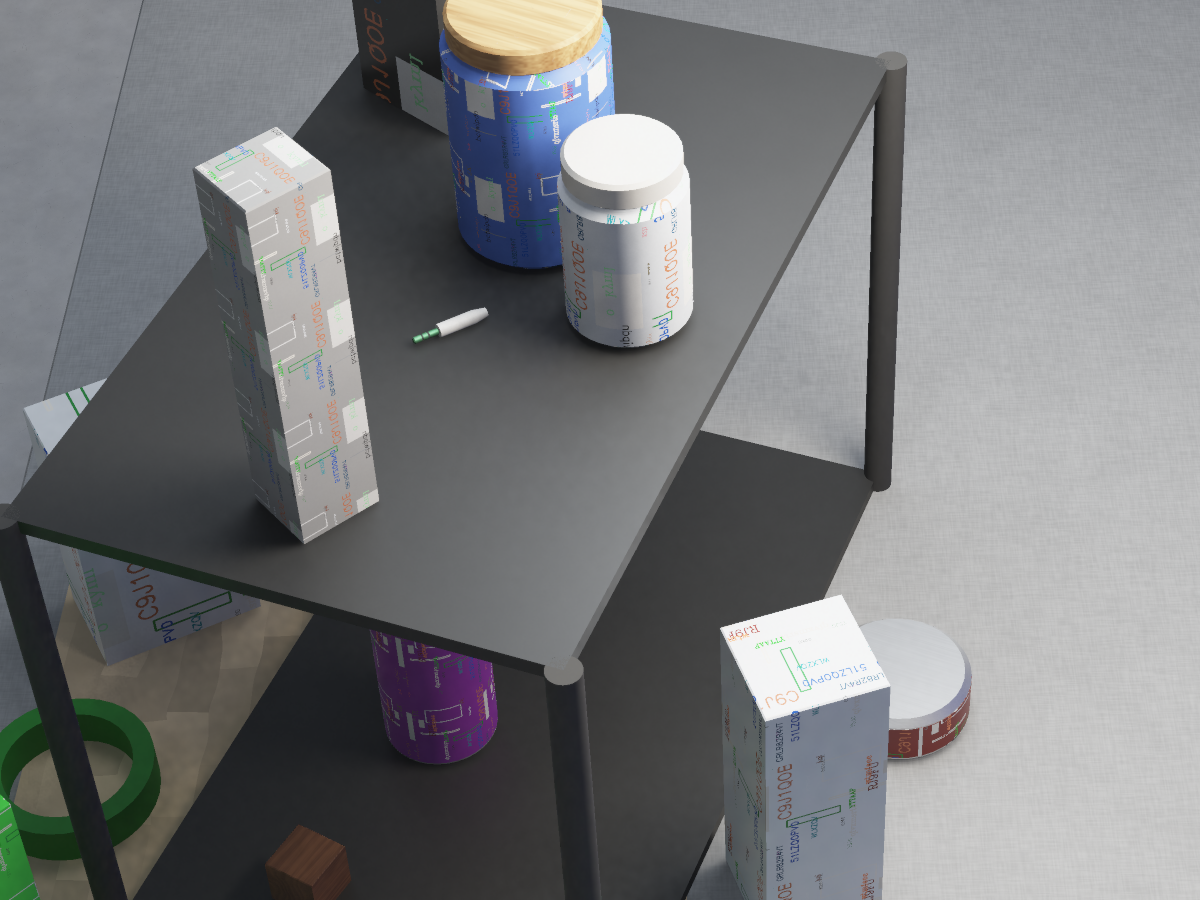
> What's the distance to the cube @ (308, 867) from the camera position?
1.47 m.
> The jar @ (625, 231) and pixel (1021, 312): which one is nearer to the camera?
The jar @ (625, 231).
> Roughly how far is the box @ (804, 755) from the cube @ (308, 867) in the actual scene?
0.29 m.
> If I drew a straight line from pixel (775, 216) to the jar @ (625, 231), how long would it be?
0.15 m.
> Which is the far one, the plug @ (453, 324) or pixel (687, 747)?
Pixel (687, 747).
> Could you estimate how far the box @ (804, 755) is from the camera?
1.36 m.
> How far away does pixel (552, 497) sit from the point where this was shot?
1.26 m.
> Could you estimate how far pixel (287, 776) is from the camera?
1.56 m.
